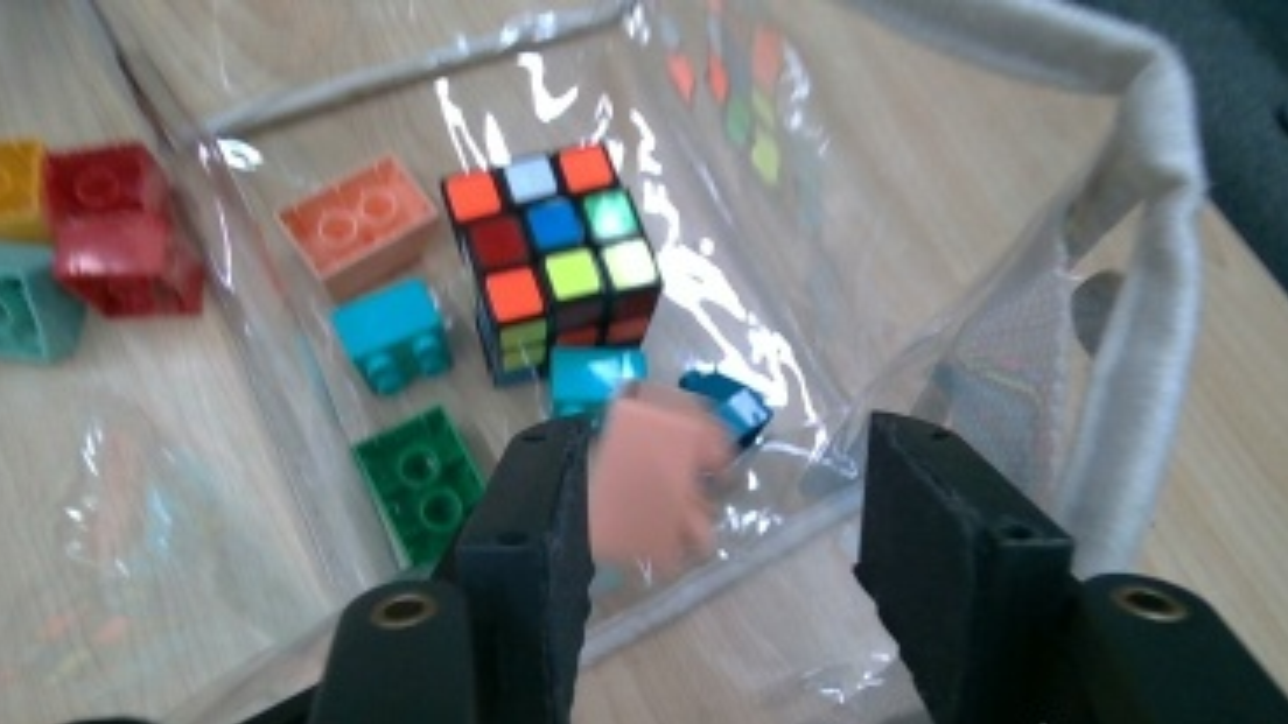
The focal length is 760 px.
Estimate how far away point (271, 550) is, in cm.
25.1
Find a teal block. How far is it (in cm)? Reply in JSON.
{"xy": [8, 316], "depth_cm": 24.4}
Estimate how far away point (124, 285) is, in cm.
25.1
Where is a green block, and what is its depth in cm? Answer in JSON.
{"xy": [414, 463], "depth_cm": 24.6}
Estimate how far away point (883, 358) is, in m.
0.31
